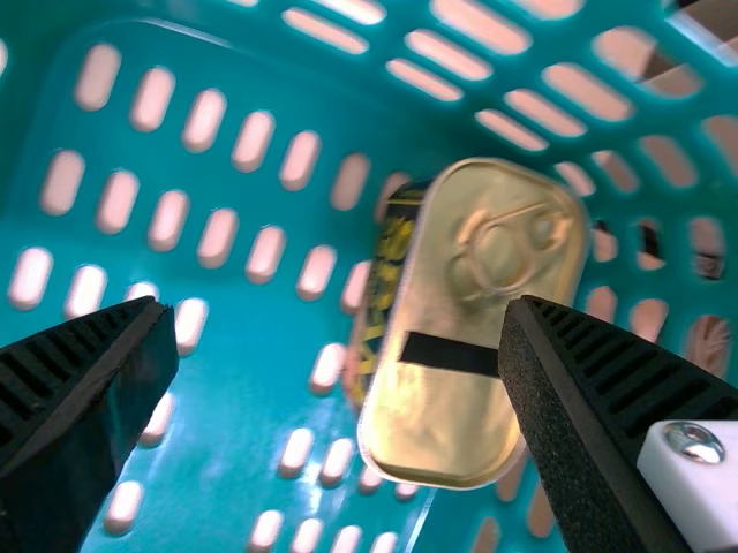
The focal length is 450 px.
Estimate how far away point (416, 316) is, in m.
0.14
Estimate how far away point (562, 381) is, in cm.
8.5
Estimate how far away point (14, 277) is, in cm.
15.0
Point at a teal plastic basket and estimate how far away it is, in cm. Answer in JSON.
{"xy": [427, 86], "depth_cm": 14.7}
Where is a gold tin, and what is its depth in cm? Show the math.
Location: (492, 233)
Edge pixels: (418, 483), (505, 162)
Apparent size = √((505 − 418)² + (483 − 162)²) = 333 px
Actual size ≈ 10.3 cm
Distance = focal length × actual size / apparent size = 450 × 10.3 / 333 = 13.9 cm
